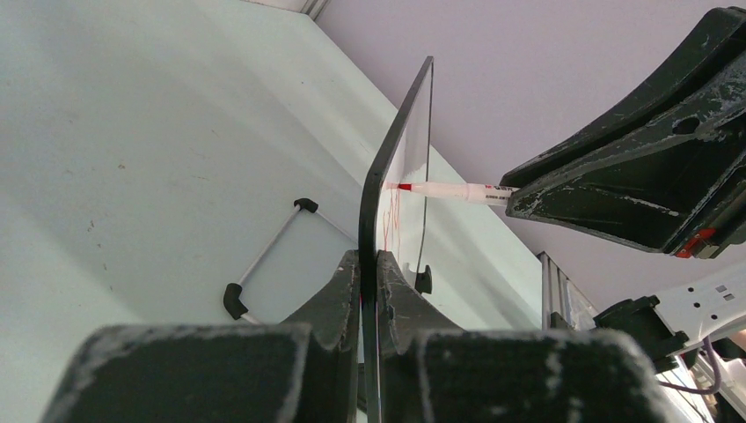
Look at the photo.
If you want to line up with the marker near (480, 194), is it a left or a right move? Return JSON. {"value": "right"}
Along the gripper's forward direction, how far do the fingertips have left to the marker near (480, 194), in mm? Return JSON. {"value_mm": 50}
